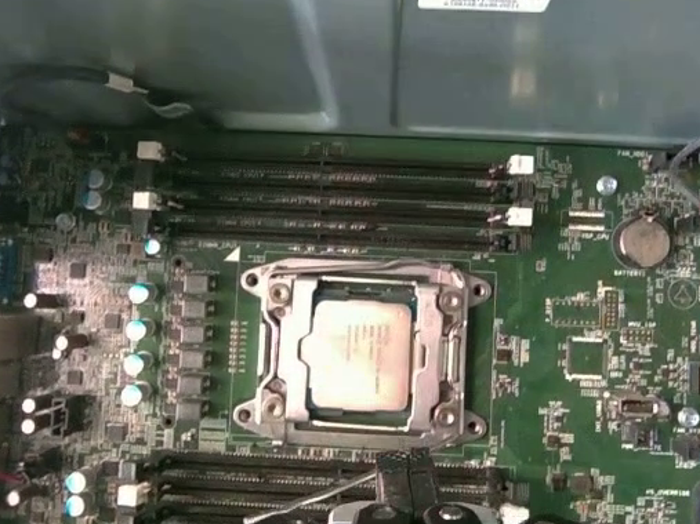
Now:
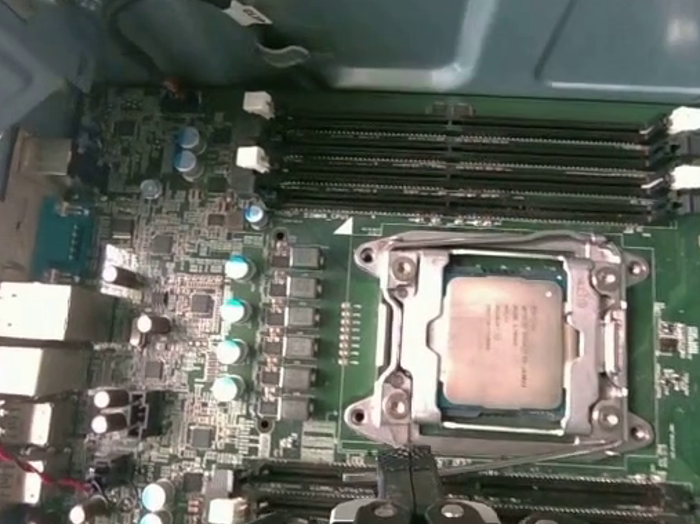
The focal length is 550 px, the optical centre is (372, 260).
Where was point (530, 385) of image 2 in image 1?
[383, 391]
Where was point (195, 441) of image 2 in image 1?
[111, 436]
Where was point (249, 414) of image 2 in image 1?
[155, 413]
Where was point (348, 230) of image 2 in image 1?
[236, 258]
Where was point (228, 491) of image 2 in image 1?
[132, 479]
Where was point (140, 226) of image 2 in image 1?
[58, 254]
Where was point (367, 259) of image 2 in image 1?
[252, 283]
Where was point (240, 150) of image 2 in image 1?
[135, 195]
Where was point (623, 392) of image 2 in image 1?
[461, 395]
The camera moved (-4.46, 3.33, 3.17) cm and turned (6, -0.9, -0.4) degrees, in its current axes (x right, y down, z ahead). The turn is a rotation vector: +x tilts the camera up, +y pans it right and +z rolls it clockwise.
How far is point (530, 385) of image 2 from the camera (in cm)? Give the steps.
Same point in image 1: (383, 391)
Lens distortion: small
Without the rotation = (383, 391) rotated by (-6, 0.9, 0.4) degrees = (391, 454)
Disparity in x = 391 − 530 = -139 px
Pixels from centre = 391 − 372 = 19 px
Depth = (focal length × move right − pixels from centre × move ahead) / disparity = (550 × (-4.46) − 19 × 3.17) / (-139) = (-2453 − 60.23) / (-139) = -2513.23 / (-139) = 18.1 cm
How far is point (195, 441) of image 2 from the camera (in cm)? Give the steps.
Same point in image 1: (111, 436)
Lens distortion: small
Without the rotation = (111, 436) rotated by (-6, 0.9, 0.4) degrees = (110, 498)
Disparity in x = 110 − 195 = -85 px
Pixels from centre = 110 − 372 = -262 px
Depth = (focal length × move right − pixels from centre × move ahead) / disparity = (550 × (-4.46) − (-262) × 3.17) / (-85) = (-2453 − (-830.54)) / (-85) = -1622.46 / (-85) = 19.1 cm
